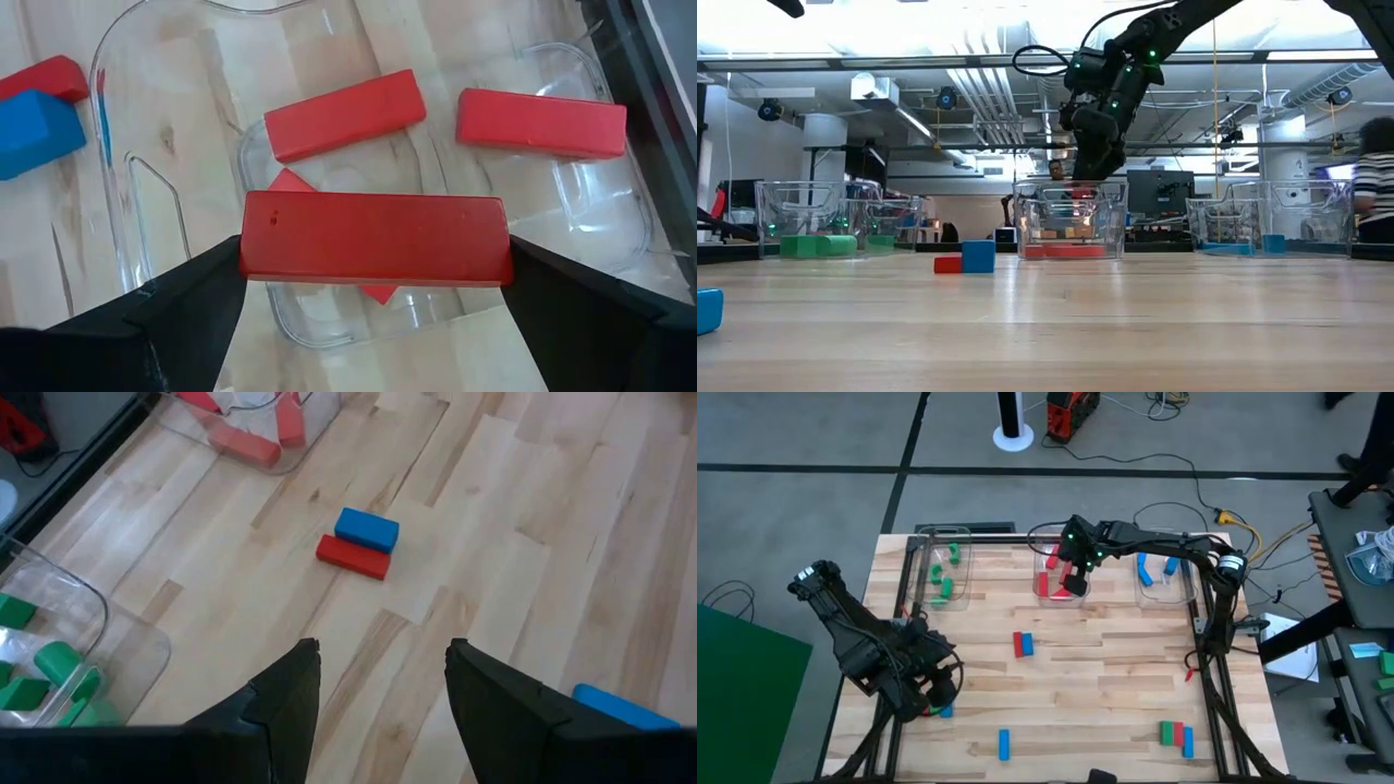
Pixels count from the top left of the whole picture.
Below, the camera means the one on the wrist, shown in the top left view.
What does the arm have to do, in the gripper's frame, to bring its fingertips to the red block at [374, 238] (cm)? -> left by 0.3 centimeters, up by 1.1 centimeters, back by 1.1 centimeters
